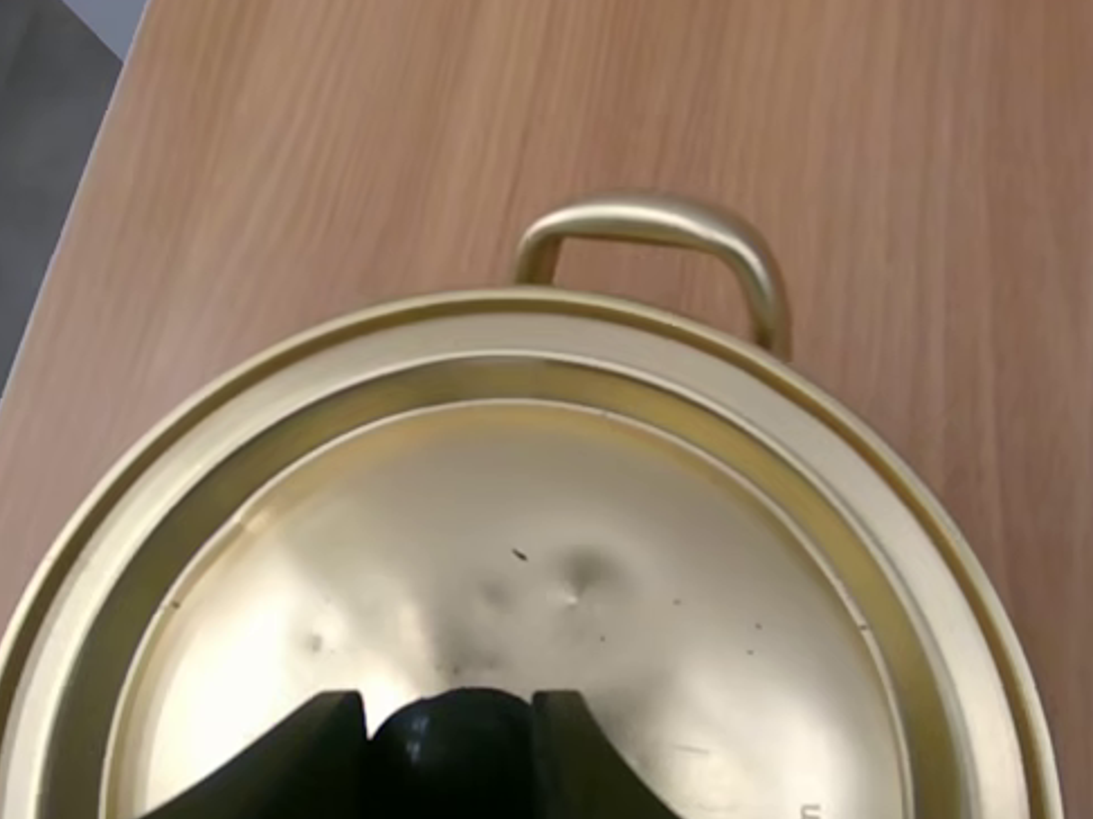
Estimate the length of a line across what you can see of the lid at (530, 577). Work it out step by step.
Real size: about 14.8 cm
Edge pixels: (78, 513), (1020, 648)
Size in pixels = sqrt((1020 - 78)^2 + (648 - 513)^2) = 952 px
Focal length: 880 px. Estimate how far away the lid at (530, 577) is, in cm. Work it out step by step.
Distance from the camera = focal length * real size / size in pixels = 880 * 14.8 / 952 = 13.7 cm
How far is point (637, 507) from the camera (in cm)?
14.3
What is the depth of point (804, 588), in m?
0.136
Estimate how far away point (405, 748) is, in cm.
11.7
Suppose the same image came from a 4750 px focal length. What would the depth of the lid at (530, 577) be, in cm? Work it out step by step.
Distance from the camera = focal length * real size / size in pixels = 4750 * 14.8 / 952 = 73.8 cm
